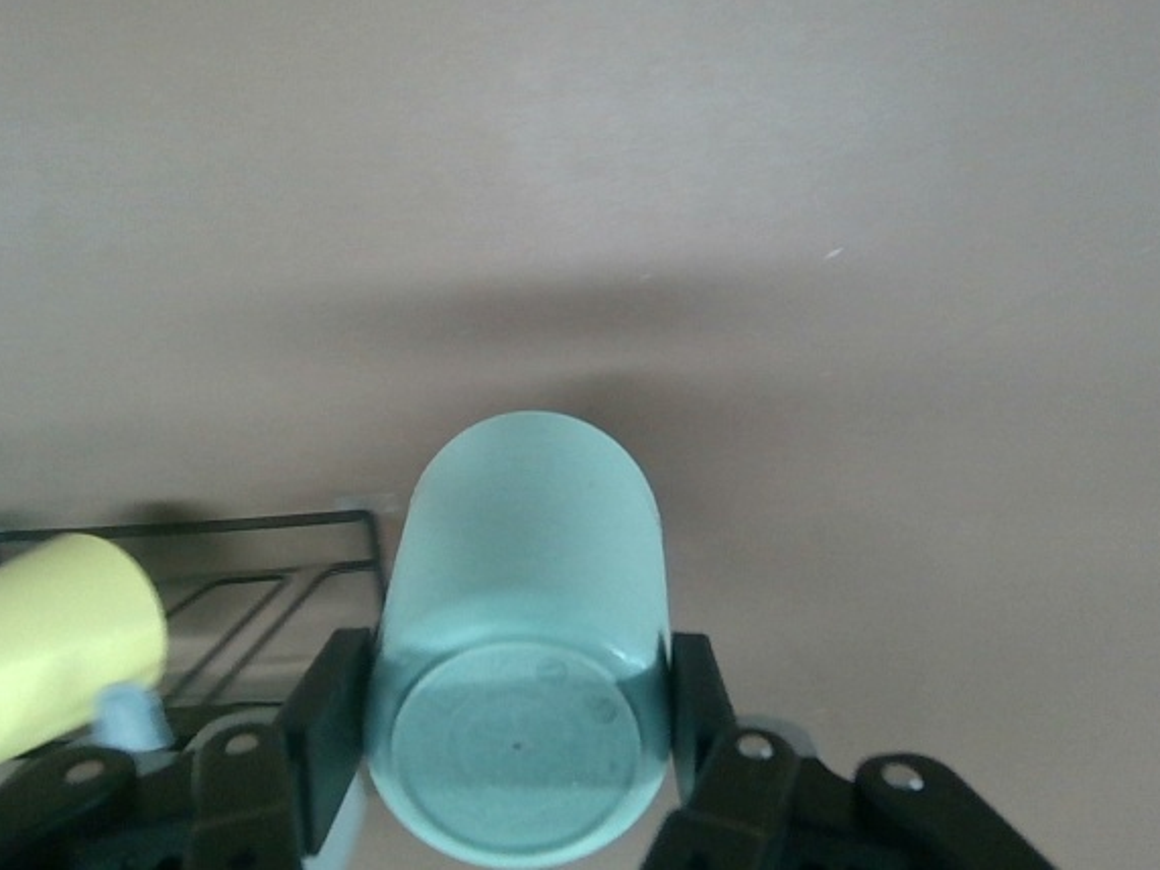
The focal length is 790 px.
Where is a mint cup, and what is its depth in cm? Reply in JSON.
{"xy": [517, 716], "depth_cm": 13.4}
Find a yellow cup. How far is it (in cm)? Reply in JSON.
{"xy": [66, 620], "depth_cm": 29.4}
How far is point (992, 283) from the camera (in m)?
0.363
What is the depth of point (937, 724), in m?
0.414
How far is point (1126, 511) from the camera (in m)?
0.384
